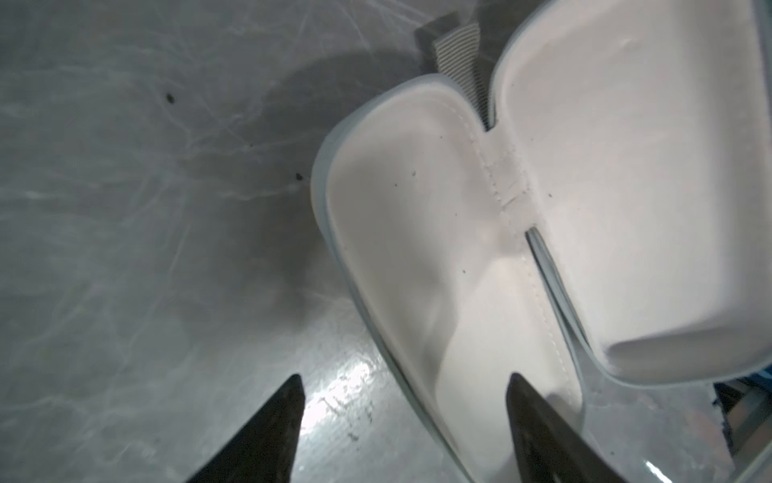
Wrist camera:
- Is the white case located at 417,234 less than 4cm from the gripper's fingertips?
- Nope.
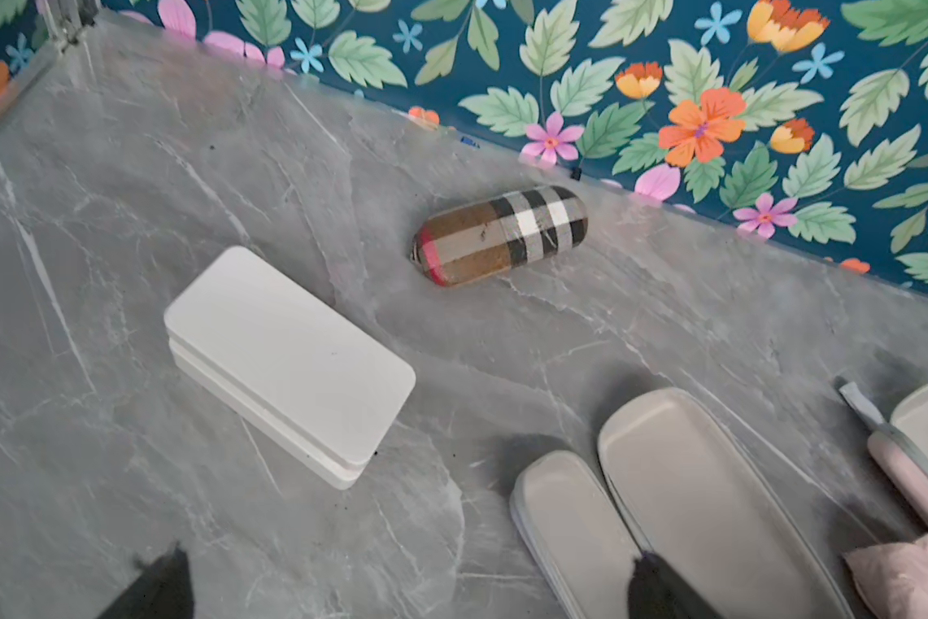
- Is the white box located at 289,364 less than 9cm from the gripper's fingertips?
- Nope.
